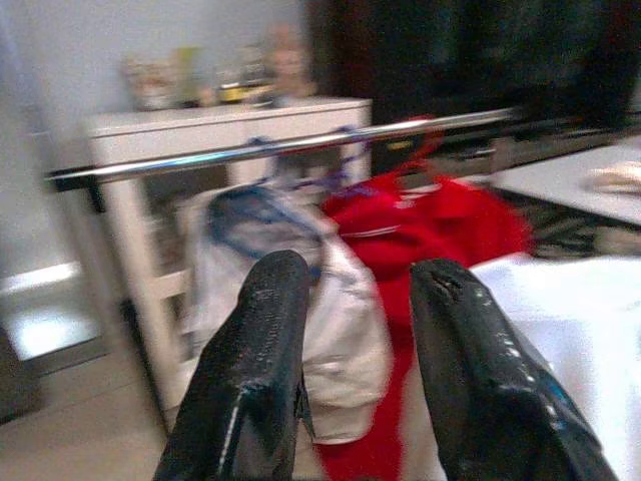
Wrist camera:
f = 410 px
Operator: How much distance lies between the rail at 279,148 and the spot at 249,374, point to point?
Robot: 53.3 centimeters
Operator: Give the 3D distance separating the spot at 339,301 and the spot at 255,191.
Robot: 20.4 centimeters
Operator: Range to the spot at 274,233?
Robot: 60.8 centimeters
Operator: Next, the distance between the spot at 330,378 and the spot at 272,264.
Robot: 50.8 centimeters
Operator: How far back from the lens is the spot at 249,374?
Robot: 5.9 centimeters
